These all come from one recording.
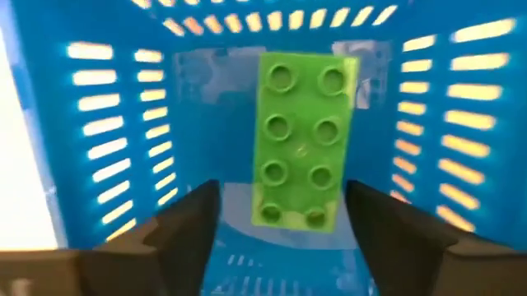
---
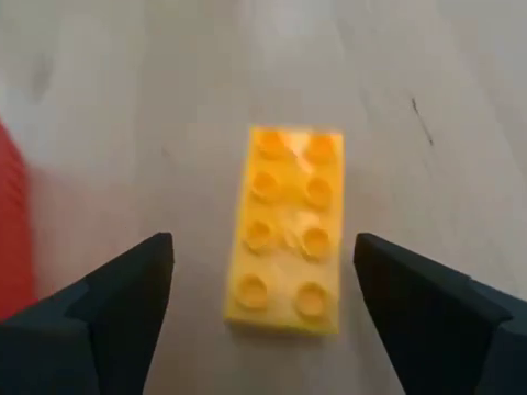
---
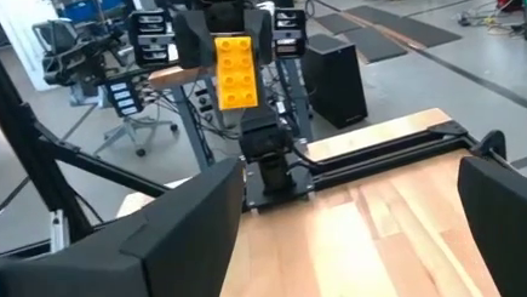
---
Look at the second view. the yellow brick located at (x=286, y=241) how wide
1.2 inches.
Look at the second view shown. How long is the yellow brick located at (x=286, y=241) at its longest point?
2.5 inches.
